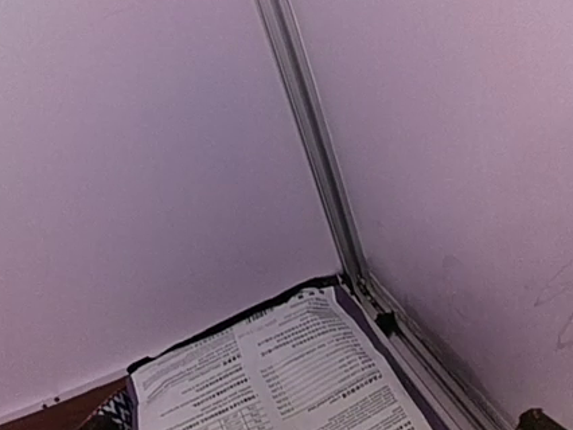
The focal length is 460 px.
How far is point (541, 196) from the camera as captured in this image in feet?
0.73

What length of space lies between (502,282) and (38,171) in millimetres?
504

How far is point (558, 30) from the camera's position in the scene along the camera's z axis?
0.528 feet

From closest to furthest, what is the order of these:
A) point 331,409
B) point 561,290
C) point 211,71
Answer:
1. point 561,290
2. point 331,409
3. point 211,71

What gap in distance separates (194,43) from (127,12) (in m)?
0.09

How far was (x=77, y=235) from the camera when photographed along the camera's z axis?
1.767ft

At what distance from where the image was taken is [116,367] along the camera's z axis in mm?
624

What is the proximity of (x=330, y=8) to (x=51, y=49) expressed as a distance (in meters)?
0.31

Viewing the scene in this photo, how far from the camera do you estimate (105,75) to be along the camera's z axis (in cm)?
47.9

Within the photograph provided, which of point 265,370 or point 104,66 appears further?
point 104,66

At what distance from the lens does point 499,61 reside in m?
0.21

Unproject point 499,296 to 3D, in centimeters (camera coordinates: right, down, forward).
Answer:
(15.8, 6.2, 31.1)

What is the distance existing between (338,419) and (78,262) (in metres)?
0.39

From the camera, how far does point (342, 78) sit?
0.43 meters

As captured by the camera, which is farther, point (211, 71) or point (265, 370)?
point (211, 71)

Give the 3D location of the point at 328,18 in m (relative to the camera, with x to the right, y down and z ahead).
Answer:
(0.038, -0.182, 0.395)

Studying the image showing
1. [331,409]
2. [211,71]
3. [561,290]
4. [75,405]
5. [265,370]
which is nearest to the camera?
[561,290]

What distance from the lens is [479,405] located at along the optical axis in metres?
0.40

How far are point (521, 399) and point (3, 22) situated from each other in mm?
644

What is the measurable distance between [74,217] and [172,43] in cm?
24.3

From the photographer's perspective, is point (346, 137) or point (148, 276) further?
point (148, 276)

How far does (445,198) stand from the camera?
0.33m

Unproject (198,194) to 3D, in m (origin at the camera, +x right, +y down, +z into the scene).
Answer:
(-0.110, -0.026, 0.565)
